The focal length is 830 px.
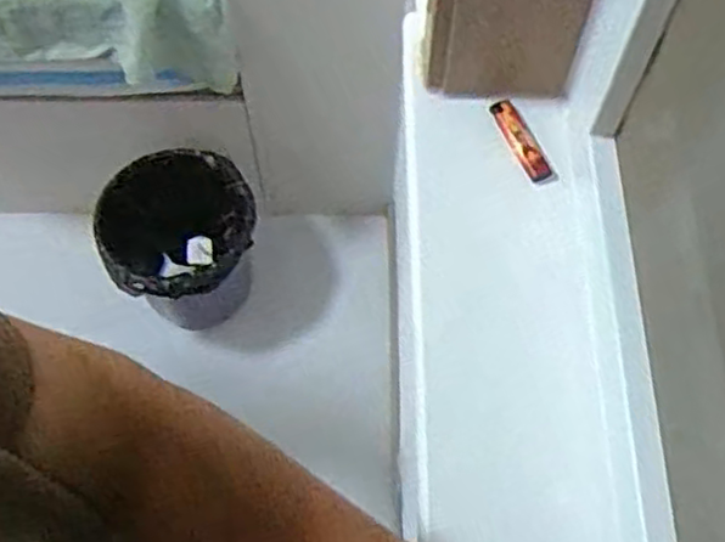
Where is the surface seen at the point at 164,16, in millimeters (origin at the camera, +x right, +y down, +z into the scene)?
(-276, -356, 1168)

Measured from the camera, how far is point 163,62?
1.21 m

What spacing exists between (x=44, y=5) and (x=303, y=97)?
541 mm

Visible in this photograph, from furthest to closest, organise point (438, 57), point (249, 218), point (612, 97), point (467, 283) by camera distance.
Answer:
point (249, 218) > point (467, 283) > point (438, 57) > point (612, 97)

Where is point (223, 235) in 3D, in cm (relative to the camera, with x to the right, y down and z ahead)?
(-25.1, -6.5, 149.9)

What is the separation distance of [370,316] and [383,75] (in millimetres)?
457

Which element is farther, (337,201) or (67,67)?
(337,201)

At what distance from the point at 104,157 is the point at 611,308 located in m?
1.23

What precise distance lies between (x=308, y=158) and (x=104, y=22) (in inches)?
21.78

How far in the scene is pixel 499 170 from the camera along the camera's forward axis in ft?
2.44

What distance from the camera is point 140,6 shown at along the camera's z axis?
3.819 feet

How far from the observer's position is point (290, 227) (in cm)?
165.7

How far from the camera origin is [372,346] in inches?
62.33

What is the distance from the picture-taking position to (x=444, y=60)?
26.93 inches

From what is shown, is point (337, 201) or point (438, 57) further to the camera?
point (337, 201)

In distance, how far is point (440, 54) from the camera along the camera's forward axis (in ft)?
2.23

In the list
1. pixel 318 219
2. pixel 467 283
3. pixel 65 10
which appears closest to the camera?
pixel 467 283

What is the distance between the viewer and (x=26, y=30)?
3.833ft

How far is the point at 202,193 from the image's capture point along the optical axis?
1.45m

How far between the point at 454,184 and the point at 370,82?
0.84 metres

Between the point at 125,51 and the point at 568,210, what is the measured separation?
0.75m

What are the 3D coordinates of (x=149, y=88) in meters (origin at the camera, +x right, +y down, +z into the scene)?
(-0.331, -0.284, 1.296)

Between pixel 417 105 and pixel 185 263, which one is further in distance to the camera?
pixel 185 263
